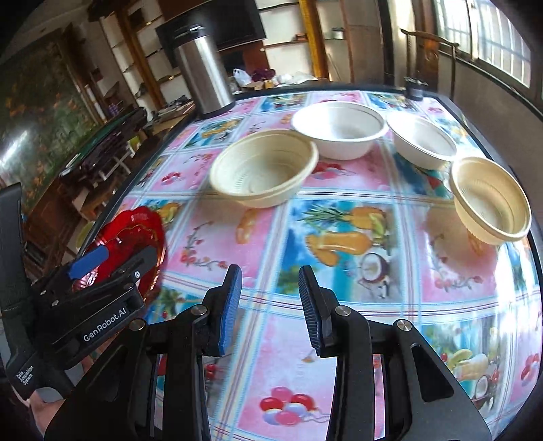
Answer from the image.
How much deeper does the tall steel thermos at (203, 75) sit in the image than the large cream bowl at (264, 170), in millimetres? Number only.
Answer: 148
Compute the depth of the table at (339, 237) in camera coordinates. Use millimetres. Number only.
Answer: 220
what depth is the spot at pixel (118, 134) at
Use millimetres. Number only.
Answer: 1338
